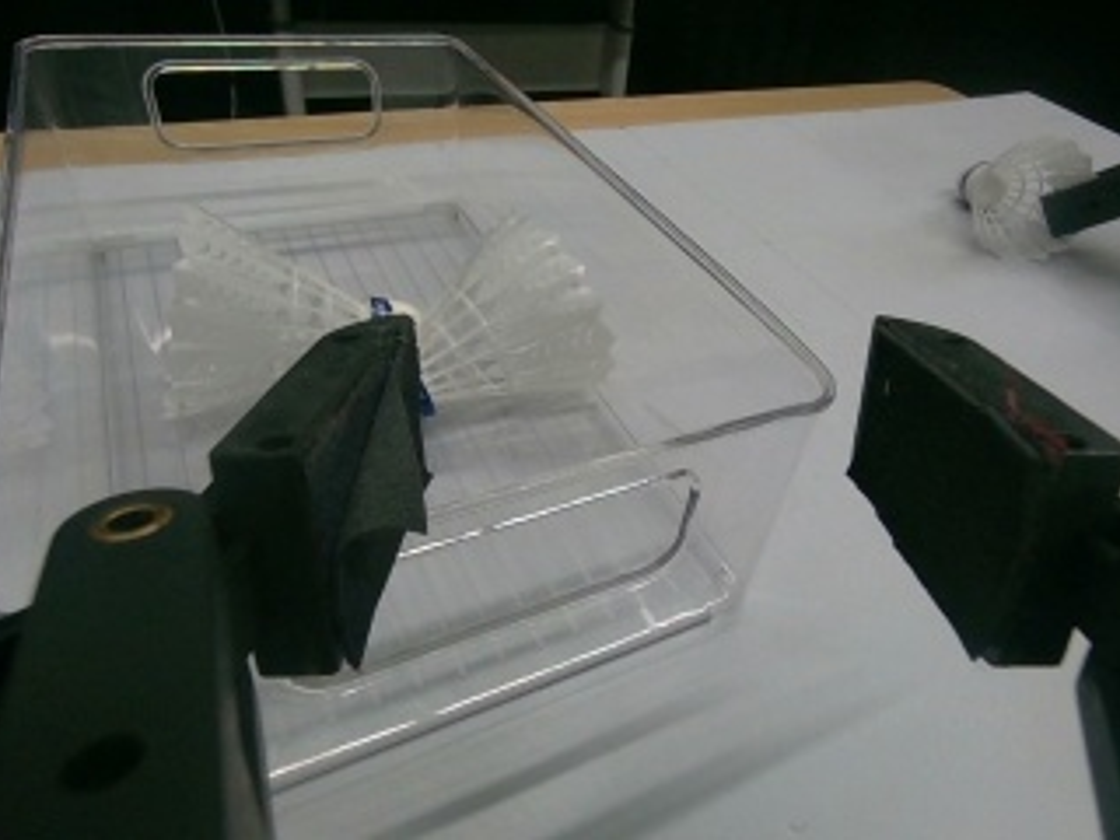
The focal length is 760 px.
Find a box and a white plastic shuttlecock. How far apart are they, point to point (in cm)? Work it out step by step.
Box: at (603, 498), depth: about 14.6 cm
White plastic shuttlecock: at (1044, 166), depth: about 39.3 cm
Offset across the image: about 27.2 cm
Depth offset = 39.3 - 14.6 = 24.7 cm
Straight-line distance = sqrt(offset across the image^2 + depth offset^2) = sqrt(27.2^2 + 24.7^2) = 36.7 cm
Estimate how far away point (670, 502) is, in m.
0.158
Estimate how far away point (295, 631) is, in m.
0.079
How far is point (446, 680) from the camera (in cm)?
16.4
